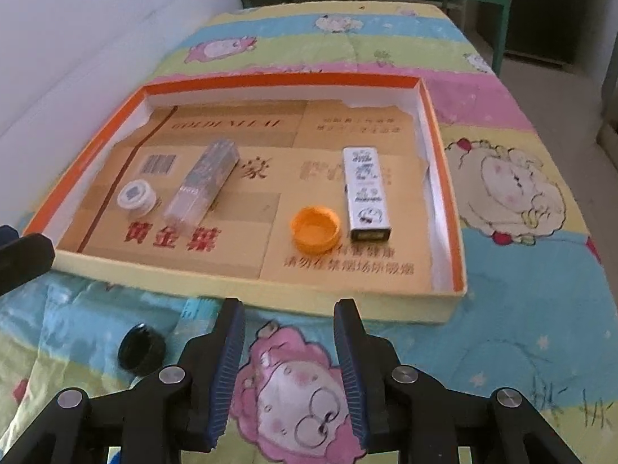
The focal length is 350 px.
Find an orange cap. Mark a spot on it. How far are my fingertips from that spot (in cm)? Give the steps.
Where the fingertips would meet: at (294, 313), depth ~ 12.9 cm
Orange cap: at (316, 230), depth ~ 21.9 cm
Ahead = object depth - fingertip depth = 21.9 - 12.9 = 9.0 cm
Right of the fingertips ~ 1.5 cm
Down from the fingertips ~ -2.9 cm
Straight-line distance = sqrt(ahead**2 + right**2 + down**2) = sqrt(9.0**2 + 1.5**2 + (-2.9)**2) = 9.6 cm
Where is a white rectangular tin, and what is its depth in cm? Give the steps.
Pixel: (367, 185)
Edge pixels: (347, 196), (385, 192)
Size in pixels = sqrt((385 - 347)**2 + (196 - 192)**2) = 38 px
True size ~ 2.5 cm
Distance from the camera = focal length * true size / size in pixels = 350 * 2.5 / 38 = 23.0 cm
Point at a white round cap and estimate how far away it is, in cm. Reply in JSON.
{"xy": [136, 197], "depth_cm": 24.3}
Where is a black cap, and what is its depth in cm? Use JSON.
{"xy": [142, 348], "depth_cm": 17.0}
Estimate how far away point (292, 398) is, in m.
0.155
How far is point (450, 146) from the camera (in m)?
0.272
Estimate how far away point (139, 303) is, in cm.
20.0
